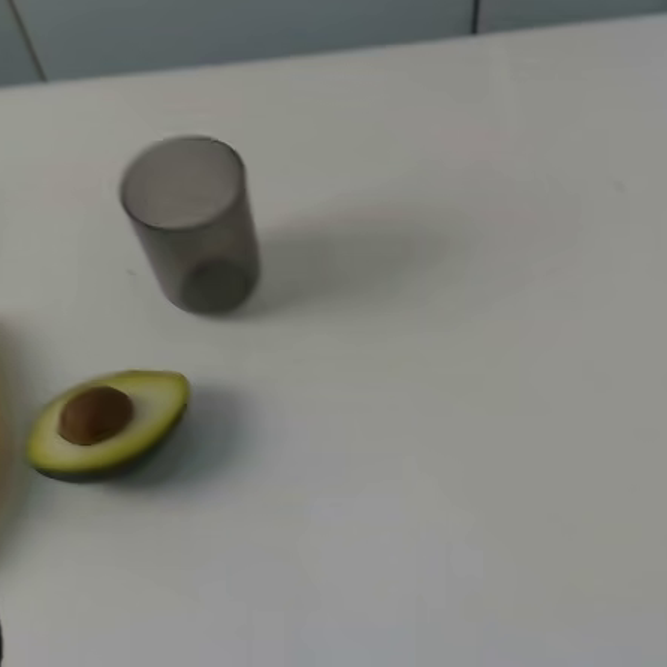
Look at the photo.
**Question:** How far must the jaws travel forward to reach the level of the grey cup at pixel (190, 222)? Use centimetres.
**Answer:** About 38.5 cm.

**Question:** What's the horizontal offset of the grey cup at pixel (190, 222) from the tool tip in this view? Use centimetres.
**Answer:** 6.6 cm left, more or less.

